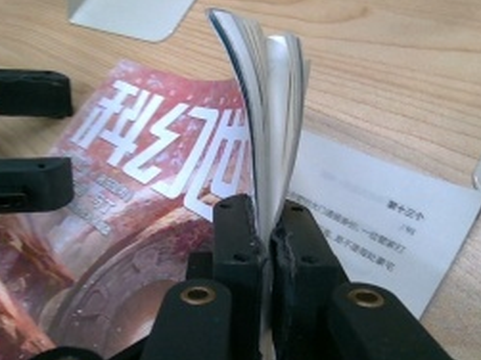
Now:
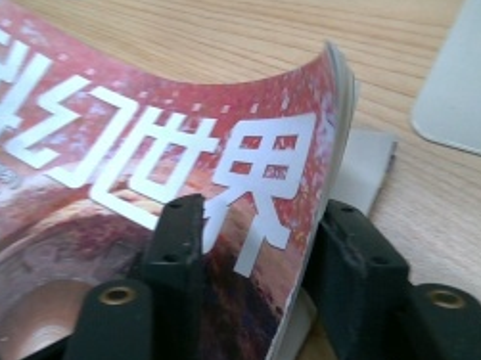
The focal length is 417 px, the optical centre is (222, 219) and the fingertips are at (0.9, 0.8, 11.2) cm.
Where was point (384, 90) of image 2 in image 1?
[449, 152]
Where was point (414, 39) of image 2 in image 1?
[479, 101]
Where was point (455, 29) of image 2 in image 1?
out of view
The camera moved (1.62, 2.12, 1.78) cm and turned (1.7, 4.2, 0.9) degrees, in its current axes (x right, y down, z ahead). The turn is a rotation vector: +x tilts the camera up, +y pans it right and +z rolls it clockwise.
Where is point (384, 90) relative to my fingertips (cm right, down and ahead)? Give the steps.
Match in image 1: (449, 152)
Lens distortion: small
Without the rotation = (449, 152) rotated by (-1.7, -4.2, -0.9) degrees = (409, 164)
Shift in y = 164 - 90 = 74 px
Pixels from centre = 164 - 219 = -55 px
Depth = (focal length * move down - pixels from centre * move ahead) / shift = (417 * 2.12 - (-55) * 1.78) / 74 = (884.04 - (-97.9)) / 74 = 981.94 / 74 = 13.3 cm
Right of the camera = (x - centre x) * depth / focal length = (384 - 222) * 13.3 / 417 = 5.2 cm
Down from the camera = (y - centre y) * depth / focal length = (90 - 219) * 13.3 / 417 = -4.1 cm
From the fingertips = (right, down, depth) - fingertips = (5.2, -4.1, 13.3) - (0.9, 0.8, 11.2) = (4.3, -4.9, 2.1) cm
Between the fingers? no
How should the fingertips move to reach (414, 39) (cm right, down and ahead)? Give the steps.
Match in image 1: (479, 101)
Lens distortion: small
Without the rotation = (479, 101) rotated by (-1.7, -4.2, -0.9) degrees = (435, 115)
Shift in y = 115 - 39 = 76 px
Pixels from centre = 115 - 219 = -104 px
Depth = (focal length * move down - pixels from centre * move ahead) / shift = (417 * 2.12 - (-104) * 1.78) / 76 = (884.04 - (-185.12)) / 76 = 1069.16 / 76 = 14.1 cm
Right of the camera ~ 6.6 cm
Down from the camera ~ -6.2 cm
From the fingertips = (right, down, depth) - fingertips = (6.6, -6.2, 14.1) - (0.9, 0.8, 11.2) = (5.7, -7.0, 2.9) cm
Between the fingers? no
